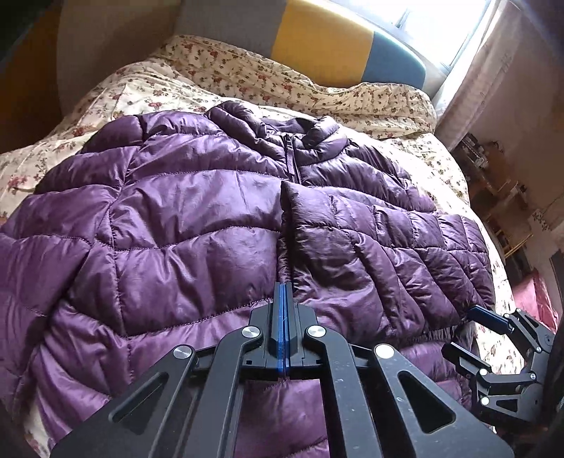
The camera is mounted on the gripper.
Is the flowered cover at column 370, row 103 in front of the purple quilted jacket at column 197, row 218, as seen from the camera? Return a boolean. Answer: False
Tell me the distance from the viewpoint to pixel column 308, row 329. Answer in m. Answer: It's roughly 0.079 metres from the lens.
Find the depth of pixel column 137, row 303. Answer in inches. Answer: 3.7 inches from the camera.
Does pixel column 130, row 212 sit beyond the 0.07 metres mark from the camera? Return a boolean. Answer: True
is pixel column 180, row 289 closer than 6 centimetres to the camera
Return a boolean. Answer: False
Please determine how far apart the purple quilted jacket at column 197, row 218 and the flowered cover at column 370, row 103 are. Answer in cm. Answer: Roughly 87.0 centimetres.
